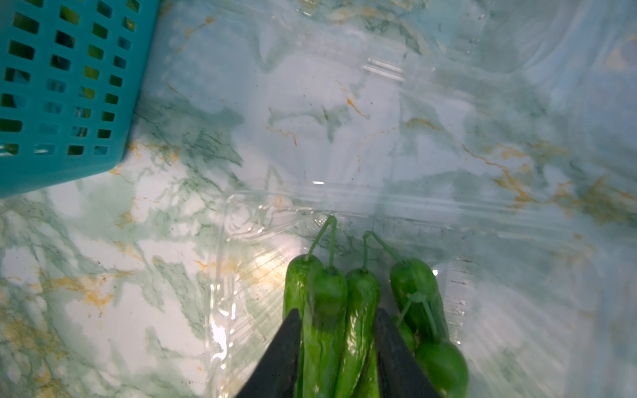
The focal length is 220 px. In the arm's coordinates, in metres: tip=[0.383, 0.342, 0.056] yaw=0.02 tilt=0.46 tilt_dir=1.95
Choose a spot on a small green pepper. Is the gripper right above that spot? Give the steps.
Small green pepper: at (326, 300)
Where the gripper would land: (333, 310)
Error right in the image ≈ -0.004 m
Error up in the image ≈ 0.004 m
Image right, in the arm's axes = (cos(yaw), sin(yaw)) = (cos(0.02), sin(0.02)) = (1.000, 0.020)
Image up, in the arm's axes = (-sin(yaw), cos(yaw)) = (-0.020, 1.000)
Move = error right · image right + error up · image up = -0.004 · (1.000, 0.020) + 0.004 · (-0.020, 1.000) = (-0.004, 0.004) m
New position = tip + move = (0.383, 0.342) + (-0.004, 0.004) = (0.379, 0.346) m
Length of the move = √((-0.004)² + 0.004²) = 0.006 m
Lined up (within 0.02 m)? 0.006 < 0.02, so yes
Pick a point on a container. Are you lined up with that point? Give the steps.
Container: at (521, 279)
Where the gripper would land: (333, 310)
Error right in the image ≈ 0.097 m
Error up in the image ≈ 0.008 m
Image right, in the arm's axes = (cos(yaw), sin(yaw)) = (cos(0.02), sin(0.02)) = (1.000, 0.020)
Image up, in the arm's axes = (-sin(yaw), cos(yaw)) = (-0.020, 1.000)
Move = error right · image right + error up · image up = 0.097 · (1.000, 0.020) + 0.008 · (-0.020, 1.000) = (0.097, 0.010) m
New position = tip + move = (0.383, 0.342) + (0.097, 0.010) = (0.480, 0.352) m
Length of the move = √(0.097² + 0.010²) = 0.098 m
Lined up (within 0.02 m)? 0.098 ≥ 0.02, so no
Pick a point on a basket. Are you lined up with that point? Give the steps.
Basket: at (74, 46)
Where the gripper would land: (333, 310)
Error right in the image ≈ -0.133 m
Error up in the image ≈ 0.120 m
Image right, in the arm's axes = (cos(yaw), sin(yaw)) = (cos(0.02), sin(0.02)) = (1.000, 0.020)
Image up, in the arm's axes = (-sin(yaw), cos(yaw)) = (-0.020, 1.000)
Move = error right · image right + error up · image up = -0.133 · (1.000, 0.020) + 0.120 · (-0.020, 1.000) = (-0.135, 0.117) m
New position = tip + move = (0.383, 0.342) + (-0.135, 0.117) = (0.248, 0.459) m
Length of the move = √((-0.135)² + 0.117²) = 0.179 m
Lined up (within 0.02 m)? 0.179 ≥ 0.02, so no
